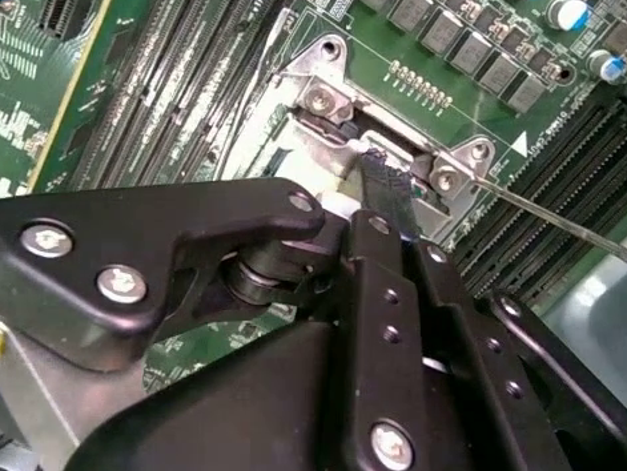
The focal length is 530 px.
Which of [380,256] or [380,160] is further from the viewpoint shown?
[380,160]

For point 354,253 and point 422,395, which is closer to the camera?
point 422,395

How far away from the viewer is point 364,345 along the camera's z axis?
76mm

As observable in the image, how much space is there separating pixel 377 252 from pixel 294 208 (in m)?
0.019

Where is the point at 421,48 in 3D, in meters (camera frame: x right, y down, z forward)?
(0.031, -0.054, 0.150)

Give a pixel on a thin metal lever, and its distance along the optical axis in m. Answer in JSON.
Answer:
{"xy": [563, 224], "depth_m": 0.121}

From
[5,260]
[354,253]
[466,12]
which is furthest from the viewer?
[466,12]

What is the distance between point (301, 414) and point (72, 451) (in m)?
0.027

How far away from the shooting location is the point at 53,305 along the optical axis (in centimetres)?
6.5

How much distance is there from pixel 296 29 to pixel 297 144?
0.033 meters

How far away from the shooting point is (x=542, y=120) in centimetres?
15.8

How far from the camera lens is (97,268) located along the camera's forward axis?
70mm

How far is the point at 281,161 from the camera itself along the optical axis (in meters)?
0.163

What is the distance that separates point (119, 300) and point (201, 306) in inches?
1.48

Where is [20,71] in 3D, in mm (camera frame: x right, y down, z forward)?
(-87, -49, 159)

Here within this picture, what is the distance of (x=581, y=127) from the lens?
6.10 inches

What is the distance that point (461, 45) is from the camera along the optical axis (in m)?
0.144

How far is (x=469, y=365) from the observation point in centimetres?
8.7
